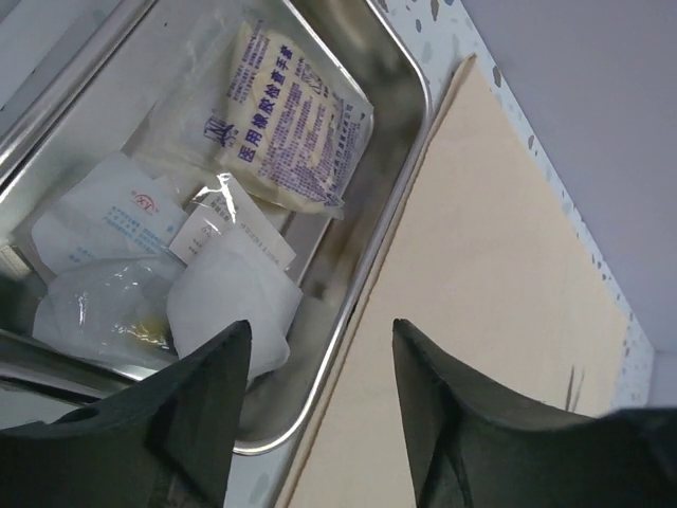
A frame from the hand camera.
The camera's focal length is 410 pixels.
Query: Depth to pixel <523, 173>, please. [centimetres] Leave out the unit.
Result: 44.2
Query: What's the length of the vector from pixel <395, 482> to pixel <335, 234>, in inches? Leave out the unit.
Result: 7.7
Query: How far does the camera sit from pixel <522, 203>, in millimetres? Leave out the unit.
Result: 442
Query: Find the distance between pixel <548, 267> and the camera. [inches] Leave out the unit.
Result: 19.4
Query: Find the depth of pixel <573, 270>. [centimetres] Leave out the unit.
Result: 55.0
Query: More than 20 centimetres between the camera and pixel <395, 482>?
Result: yes
